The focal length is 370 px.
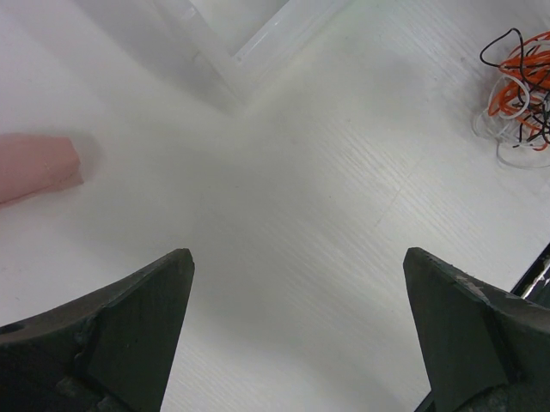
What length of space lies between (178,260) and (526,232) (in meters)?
0.275

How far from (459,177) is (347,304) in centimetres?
12.9

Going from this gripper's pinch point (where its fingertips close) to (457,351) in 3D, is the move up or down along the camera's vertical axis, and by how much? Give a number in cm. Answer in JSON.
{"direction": "down", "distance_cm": 1.9}

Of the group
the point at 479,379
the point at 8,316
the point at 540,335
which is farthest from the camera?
the point at 8,316

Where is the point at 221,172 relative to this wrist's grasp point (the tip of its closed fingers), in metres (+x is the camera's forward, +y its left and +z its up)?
(0.115, 0.046, 0.043)

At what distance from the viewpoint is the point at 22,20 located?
0.256m

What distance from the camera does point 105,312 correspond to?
0.086 meters

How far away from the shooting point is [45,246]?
258mm

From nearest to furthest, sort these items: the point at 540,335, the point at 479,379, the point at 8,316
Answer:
the point at 540,335, the point at 479,379, the point at 8,316

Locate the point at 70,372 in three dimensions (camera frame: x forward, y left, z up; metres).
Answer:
(0.073, 0.039, -0.032)

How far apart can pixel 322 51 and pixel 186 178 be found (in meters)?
0.133

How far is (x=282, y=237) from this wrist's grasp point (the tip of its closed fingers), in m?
0.119

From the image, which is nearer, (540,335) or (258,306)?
(540,335)

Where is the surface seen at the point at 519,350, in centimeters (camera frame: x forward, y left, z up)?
(6.7, -4.7, -2.8)

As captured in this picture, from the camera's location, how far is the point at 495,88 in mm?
271

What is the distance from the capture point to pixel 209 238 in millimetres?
265

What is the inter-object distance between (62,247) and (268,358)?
16.1 cm

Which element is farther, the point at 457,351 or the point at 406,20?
the point at 406,20

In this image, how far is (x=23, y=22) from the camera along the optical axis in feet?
0.840

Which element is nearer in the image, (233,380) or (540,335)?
(540,335)

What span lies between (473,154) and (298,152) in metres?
0.135

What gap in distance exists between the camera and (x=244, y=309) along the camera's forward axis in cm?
26.7

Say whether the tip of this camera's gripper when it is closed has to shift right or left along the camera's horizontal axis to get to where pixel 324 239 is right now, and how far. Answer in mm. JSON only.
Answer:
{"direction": "right", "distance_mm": 27}

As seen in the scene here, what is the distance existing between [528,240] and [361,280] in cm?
14.0

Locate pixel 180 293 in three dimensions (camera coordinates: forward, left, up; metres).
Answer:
(0.134, 0.033, -0.031)

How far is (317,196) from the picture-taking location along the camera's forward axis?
10.57 inches

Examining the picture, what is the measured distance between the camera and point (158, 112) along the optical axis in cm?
26.1
